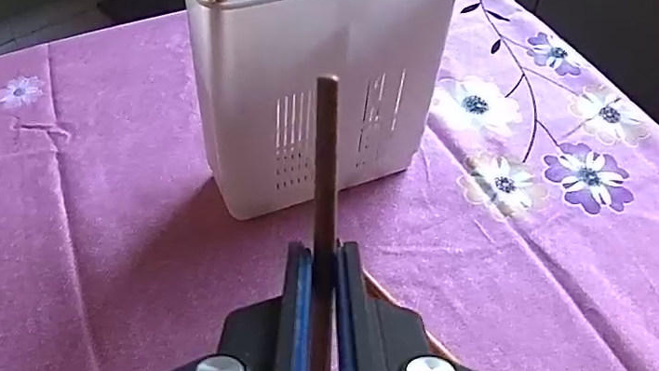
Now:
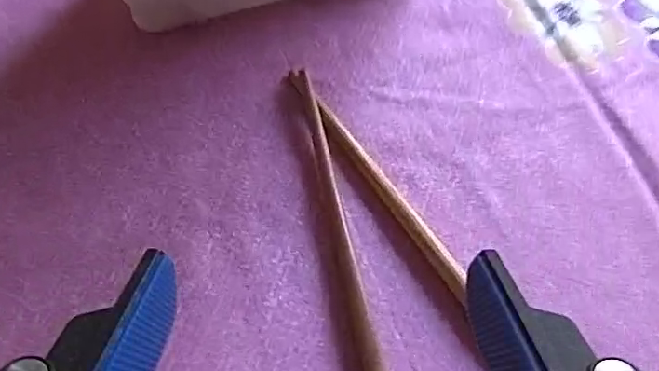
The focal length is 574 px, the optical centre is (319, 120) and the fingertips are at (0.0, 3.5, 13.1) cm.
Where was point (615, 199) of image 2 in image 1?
[539, 297]
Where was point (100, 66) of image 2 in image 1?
[211, 241]
